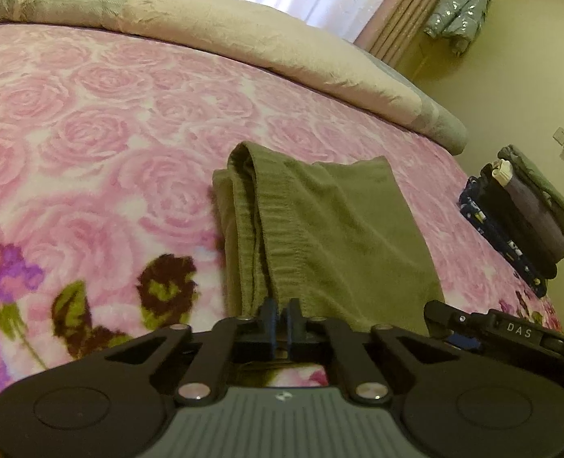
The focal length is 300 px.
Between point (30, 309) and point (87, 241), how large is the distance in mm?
65

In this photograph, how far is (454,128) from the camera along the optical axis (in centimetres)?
93.9

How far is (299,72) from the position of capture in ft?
2.11

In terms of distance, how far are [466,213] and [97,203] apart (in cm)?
67.3

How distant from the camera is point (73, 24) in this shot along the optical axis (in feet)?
1.34

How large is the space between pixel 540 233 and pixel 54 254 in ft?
2.59

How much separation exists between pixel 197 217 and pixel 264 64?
51.9 cm

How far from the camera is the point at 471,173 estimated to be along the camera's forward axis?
1710 millimetres

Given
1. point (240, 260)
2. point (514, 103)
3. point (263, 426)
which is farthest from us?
point (514, 103)

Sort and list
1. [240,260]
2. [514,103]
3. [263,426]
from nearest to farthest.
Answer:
[263,426] < [240,260] < [514,103]

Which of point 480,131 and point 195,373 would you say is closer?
point 195,373

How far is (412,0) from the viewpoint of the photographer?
1.45m

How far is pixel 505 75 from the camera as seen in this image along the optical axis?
140.4cm

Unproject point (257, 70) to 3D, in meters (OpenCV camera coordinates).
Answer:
(-0.055, -0.344, 0.594)

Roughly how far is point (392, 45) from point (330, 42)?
1.19m

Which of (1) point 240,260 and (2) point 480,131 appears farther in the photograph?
(2) point 480,131

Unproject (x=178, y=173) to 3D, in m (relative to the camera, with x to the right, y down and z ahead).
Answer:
(-0.096, -0.052, 0.266)

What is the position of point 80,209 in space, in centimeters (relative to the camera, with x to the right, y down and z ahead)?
(-14.9, -1.5, 18.9)

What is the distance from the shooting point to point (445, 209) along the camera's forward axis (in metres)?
0.55

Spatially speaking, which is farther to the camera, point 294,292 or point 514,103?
point 514,103

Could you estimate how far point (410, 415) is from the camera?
0.05 metres

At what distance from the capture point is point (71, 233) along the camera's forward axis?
17.2 centimetres

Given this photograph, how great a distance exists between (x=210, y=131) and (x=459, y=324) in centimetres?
33.2
